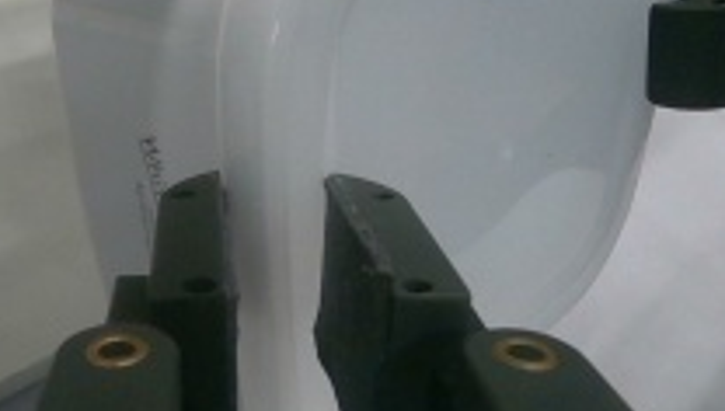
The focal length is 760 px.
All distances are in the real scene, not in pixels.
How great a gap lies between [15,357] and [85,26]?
0.275 feet

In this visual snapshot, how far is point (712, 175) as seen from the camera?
1.268 feet

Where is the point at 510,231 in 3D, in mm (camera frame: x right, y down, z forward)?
(35, 7, 193)

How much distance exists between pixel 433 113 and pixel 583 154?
0.185 ft

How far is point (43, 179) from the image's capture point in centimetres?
21.4

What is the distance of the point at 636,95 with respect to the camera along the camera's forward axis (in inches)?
7.95

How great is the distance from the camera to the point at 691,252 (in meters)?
0.338

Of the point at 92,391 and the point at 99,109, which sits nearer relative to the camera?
the point at 92,391

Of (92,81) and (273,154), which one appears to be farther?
(92,81)

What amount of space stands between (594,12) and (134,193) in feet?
0.353

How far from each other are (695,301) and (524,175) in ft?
0.530

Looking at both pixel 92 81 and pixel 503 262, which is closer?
pixel 92 81

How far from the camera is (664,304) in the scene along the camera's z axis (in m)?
0.307

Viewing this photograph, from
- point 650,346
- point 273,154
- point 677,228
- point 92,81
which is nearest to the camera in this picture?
point 273,154

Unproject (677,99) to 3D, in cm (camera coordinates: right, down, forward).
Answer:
(7.3, -2.5, 19.8)

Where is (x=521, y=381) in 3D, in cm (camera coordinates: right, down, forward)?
(1.4, 1.6, 7.2)

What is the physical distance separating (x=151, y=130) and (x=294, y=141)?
1.56 inches

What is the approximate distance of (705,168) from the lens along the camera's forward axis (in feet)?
1.271

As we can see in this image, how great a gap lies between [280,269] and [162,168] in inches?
1.51

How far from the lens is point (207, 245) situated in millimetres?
89

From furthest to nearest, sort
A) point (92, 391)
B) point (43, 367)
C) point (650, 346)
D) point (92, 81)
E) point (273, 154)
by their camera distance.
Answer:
point (650, 346) > point (43, 367) > point (92, 81) > point (273, 154) > point (92, 391)

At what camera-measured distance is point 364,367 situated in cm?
8.6

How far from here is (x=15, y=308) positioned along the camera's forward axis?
182mm
